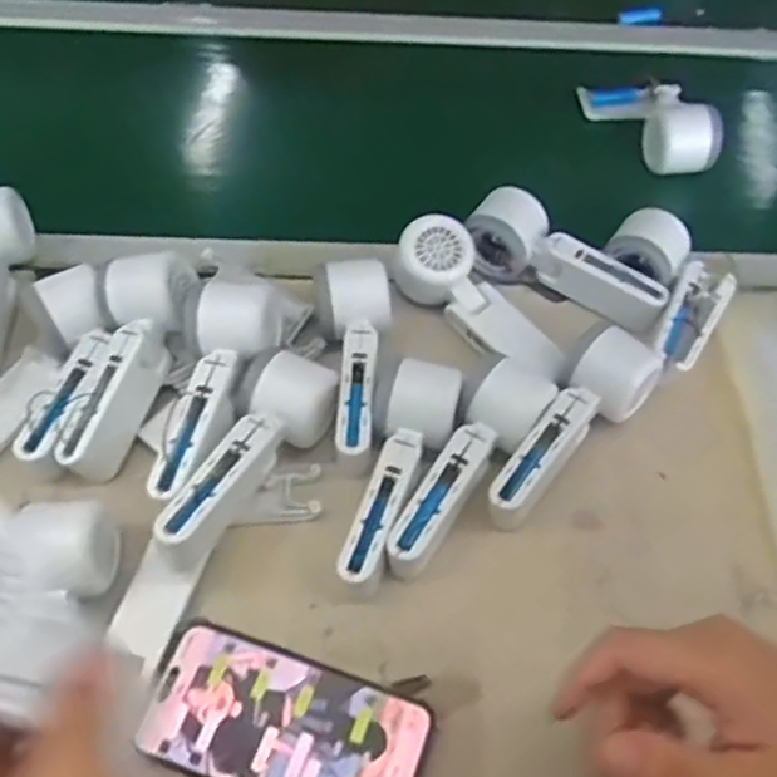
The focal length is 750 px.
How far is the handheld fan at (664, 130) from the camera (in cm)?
71.2
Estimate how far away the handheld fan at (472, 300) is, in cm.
56.4
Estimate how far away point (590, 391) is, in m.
0.487
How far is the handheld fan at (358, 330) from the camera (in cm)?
53.8
